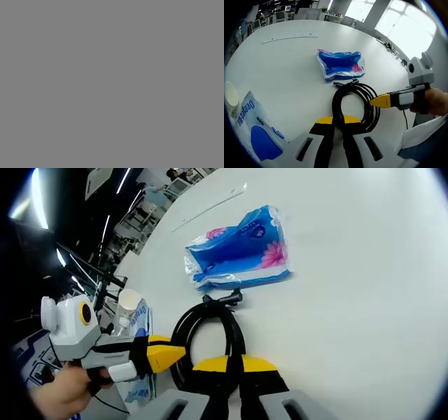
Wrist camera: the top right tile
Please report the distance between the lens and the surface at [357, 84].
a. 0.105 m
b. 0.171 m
b
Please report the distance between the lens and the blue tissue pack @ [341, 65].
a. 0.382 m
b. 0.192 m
b
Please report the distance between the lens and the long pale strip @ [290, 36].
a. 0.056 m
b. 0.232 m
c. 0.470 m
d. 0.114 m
b
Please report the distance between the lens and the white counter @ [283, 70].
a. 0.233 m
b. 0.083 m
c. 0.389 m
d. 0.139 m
d
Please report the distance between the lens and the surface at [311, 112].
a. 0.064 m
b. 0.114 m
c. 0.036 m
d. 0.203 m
b
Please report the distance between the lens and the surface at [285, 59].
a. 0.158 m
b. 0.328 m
a
